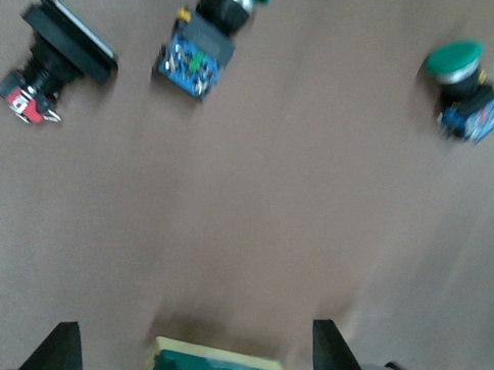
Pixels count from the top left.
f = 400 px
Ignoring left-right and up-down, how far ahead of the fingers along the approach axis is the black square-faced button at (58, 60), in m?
around 0.058 m
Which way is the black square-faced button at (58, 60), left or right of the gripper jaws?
left
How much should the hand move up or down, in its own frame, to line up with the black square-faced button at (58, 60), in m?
0.119 m up
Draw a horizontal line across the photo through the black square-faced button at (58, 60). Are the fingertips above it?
no
